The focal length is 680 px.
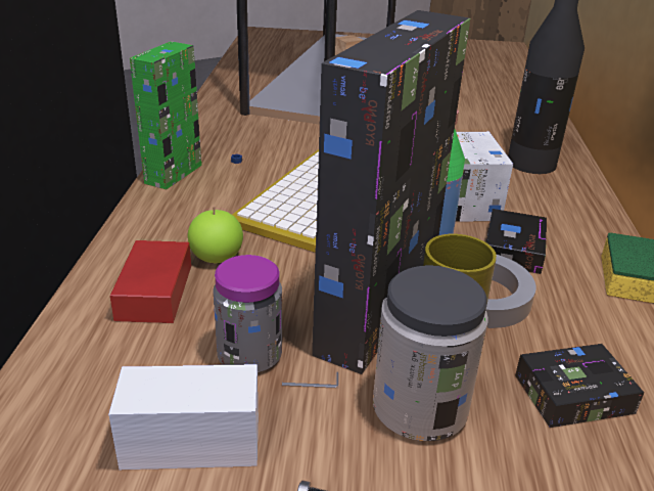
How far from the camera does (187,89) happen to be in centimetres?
94.0

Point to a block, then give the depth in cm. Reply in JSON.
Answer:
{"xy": [185, 416], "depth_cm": 52.1}

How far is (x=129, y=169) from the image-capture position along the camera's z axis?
189.7cm

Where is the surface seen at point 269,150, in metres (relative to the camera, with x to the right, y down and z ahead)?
(-0.091, -0.149, 1.078)

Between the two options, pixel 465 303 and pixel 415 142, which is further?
pixel 415 142

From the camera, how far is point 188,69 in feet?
3.05

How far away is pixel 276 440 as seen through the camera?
0.58m

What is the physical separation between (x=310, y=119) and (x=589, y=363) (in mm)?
690

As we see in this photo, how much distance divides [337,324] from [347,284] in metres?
0.05

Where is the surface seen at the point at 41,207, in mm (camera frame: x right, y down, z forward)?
(-584, -78, 1394)

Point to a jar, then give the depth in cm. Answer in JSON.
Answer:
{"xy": [429, 352], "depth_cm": 52.7}

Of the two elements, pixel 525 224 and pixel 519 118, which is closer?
pixel 525 224

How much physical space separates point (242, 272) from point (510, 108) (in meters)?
0.83

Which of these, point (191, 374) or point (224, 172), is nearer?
point (191, 374)

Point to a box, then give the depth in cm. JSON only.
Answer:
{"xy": [167, 113], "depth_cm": 91.1}

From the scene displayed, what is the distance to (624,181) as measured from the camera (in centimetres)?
96.2

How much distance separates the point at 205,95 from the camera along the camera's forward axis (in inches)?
50.28

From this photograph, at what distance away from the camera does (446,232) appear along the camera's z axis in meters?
0.81

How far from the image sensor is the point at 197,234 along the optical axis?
771 mm

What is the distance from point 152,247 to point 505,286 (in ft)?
1.32
